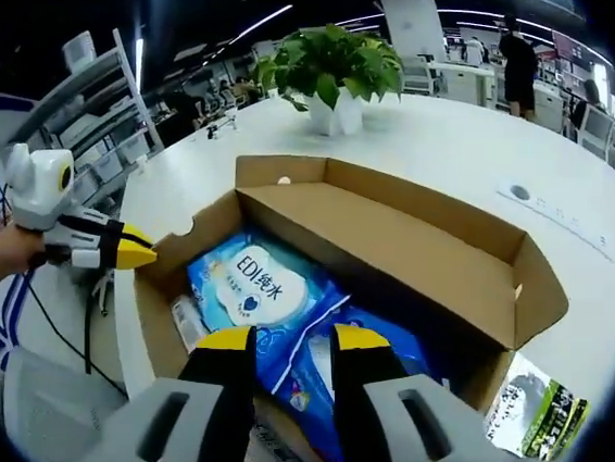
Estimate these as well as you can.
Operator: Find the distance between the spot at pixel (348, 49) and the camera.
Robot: Roughly 37.6 cm.
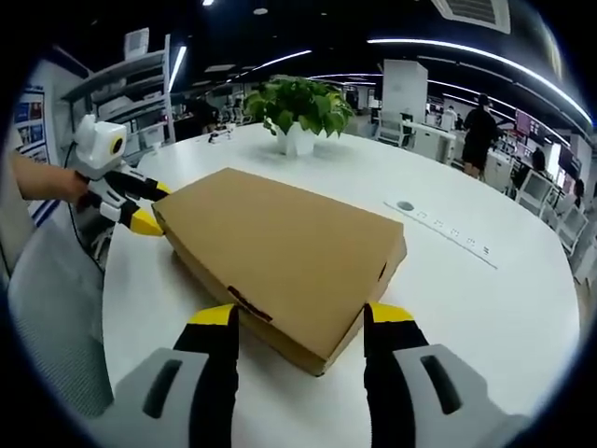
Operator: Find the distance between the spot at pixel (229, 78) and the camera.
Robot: Roughly 506.7 cm.
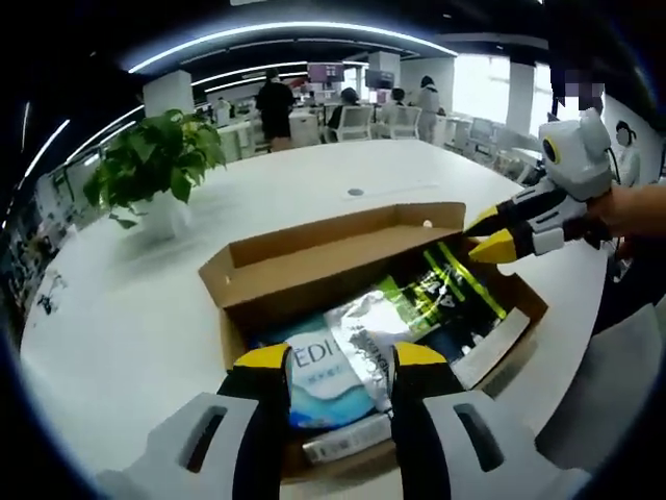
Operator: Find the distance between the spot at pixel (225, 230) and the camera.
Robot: Roughly 43.1 cm.
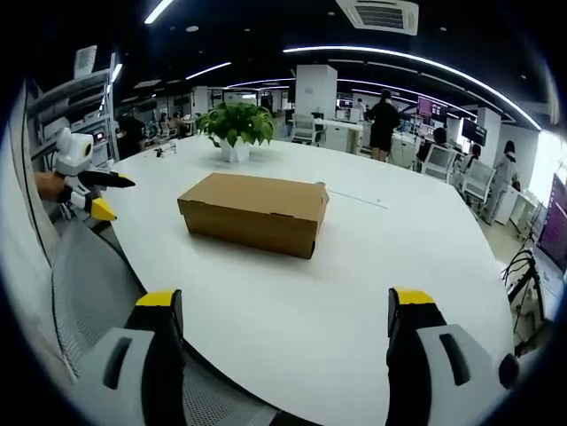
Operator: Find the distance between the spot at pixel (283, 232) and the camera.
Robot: Roughly 33.0 cm.
